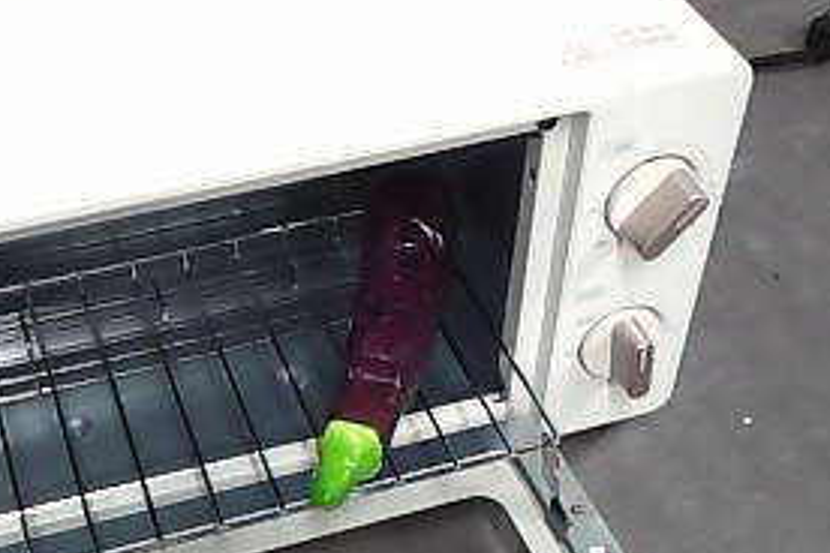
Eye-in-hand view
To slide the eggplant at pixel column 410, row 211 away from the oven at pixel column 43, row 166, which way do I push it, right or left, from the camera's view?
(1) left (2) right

2

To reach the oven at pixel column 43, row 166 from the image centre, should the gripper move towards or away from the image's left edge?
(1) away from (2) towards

2

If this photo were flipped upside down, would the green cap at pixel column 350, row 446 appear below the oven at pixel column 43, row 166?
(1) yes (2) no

2

